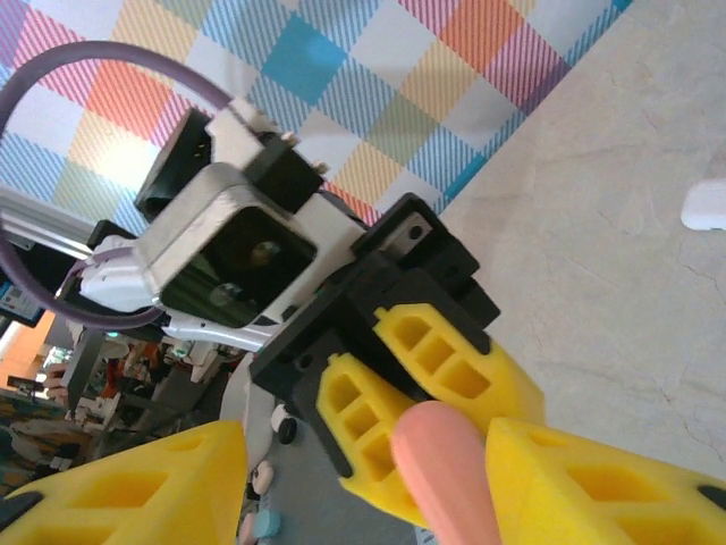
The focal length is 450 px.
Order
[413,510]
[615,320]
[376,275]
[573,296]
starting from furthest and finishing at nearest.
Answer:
[573,296], [615,320], [376,275], [413,510]

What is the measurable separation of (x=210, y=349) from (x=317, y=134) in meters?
0.914

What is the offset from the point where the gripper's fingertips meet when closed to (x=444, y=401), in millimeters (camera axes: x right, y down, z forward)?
(23, 1, 34)

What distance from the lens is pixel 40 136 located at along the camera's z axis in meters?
0.620

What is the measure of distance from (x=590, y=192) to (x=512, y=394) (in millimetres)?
443

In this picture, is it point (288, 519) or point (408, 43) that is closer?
point (408, 43)

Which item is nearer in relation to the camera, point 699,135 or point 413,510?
point 413,510

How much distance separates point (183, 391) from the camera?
11.849 ft

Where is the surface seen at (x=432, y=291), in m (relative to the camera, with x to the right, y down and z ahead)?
(0.024, 0.005, 0.143)

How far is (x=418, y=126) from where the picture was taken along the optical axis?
681 millimetres

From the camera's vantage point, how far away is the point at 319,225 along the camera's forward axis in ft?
0.534

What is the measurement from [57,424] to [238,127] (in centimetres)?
385.1

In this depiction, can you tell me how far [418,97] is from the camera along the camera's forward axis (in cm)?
65.4

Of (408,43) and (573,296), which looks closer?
(573,296)

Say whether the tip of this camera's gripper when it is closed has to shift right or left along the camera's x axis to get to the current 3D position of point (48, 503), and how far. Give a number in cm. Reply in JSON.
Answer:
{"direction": "left", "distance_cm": 4.4}

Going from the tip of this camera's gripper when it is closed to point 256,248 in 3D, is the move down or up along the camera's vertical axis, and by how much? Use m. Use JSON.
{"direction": "up", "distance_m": 0.043}

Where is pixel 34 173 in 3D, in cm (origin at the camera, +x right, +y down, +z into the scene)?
(-47.5, -14.8, 64.9)

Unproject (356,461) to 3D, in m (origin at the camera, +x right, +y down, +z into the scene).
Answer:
(0.000, 0.056, 0.132)

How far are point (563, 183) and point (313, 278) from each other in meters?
0.451

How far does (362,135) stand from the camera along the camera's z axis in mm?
678

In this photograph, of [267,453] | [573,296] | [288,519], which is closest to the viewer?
[573,296]

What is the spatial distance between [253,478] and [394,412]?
79.4 cm

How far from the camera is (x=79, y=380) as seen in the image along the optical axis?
840mm

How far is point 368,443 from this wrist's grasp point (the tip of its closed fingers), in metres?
0.043

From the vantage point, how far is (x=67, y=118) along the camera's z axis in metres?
0.609

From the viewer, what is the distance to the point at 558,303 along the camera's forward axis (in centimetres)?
46.3

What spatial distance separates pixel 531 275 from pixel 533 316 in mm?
53
